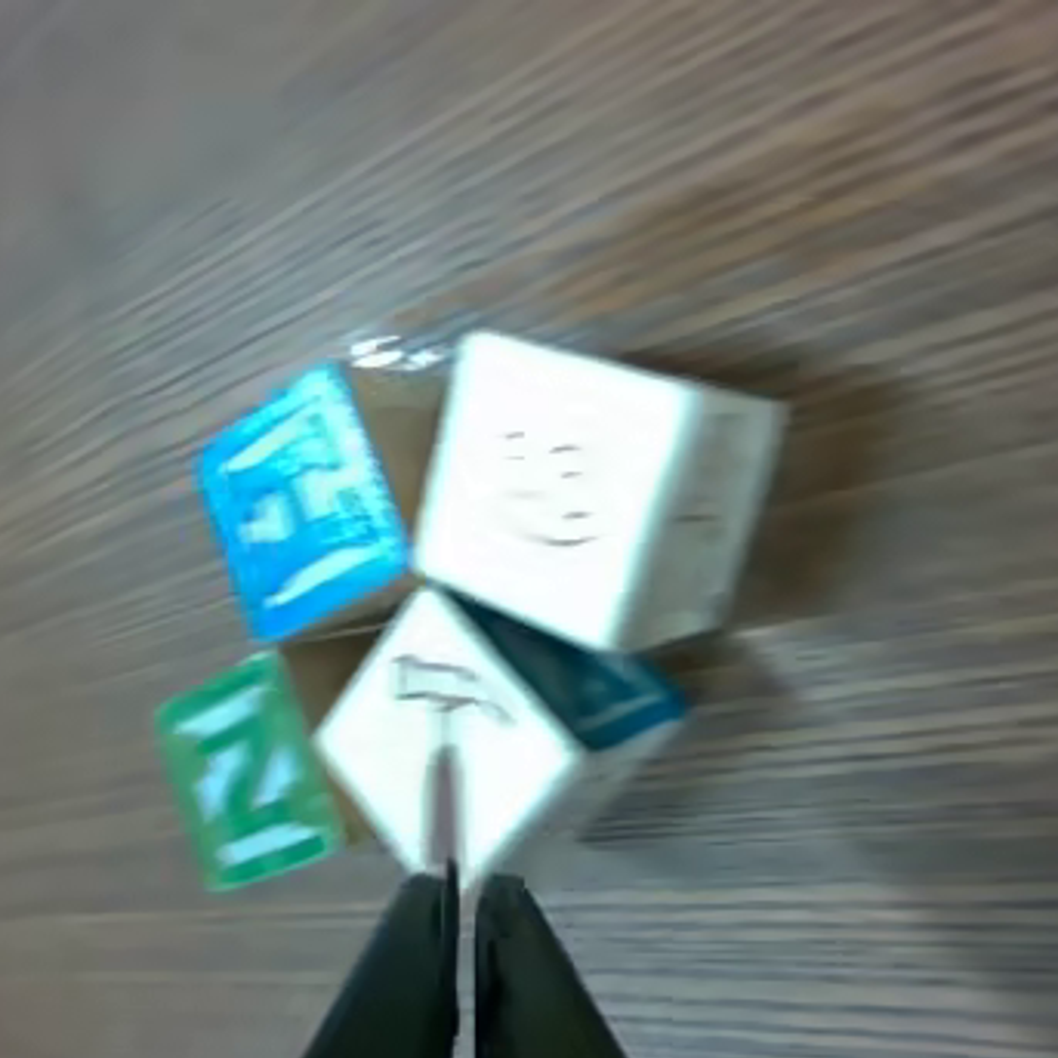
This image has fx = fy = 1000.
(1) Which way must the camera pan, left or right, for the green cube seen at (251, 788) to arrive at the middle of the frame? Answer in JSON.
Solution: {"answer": "left"}
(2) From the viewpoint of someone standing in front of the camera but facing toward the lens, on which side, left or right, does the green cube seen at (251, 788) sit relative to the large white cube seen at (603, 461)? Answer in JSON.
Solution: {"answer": "right"}
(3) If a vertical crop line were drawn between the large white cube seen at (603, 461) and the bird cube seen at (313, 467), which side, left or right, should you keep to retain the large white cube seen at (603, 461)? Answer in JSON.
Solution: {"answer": "right"}
